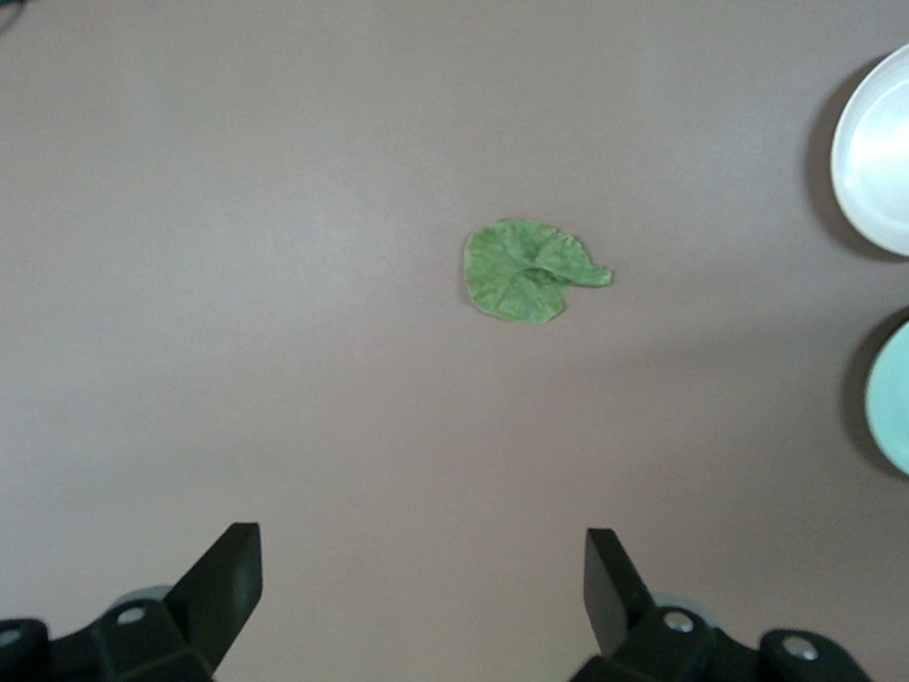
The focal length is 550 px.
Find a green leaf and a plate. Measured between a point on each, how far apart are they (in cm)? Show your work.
Green leaf: at (521, 263), depth ≈ 56.6 cm
Plate: at (869, 157), depth ≈ 51.7 cm
Difference in the image plane ≈ 33.8 cm
Depth difference = 56.6 − 51.7 = 4.9 cm
Straight-line distance = √(difference in the image plane² + depth difference²) = √(33.8² + 4.9²) = 34.2 cm
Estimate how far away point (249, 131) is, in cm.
57.3
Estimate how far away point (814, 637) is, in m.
0.098
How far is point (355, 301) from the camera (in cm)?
59.1
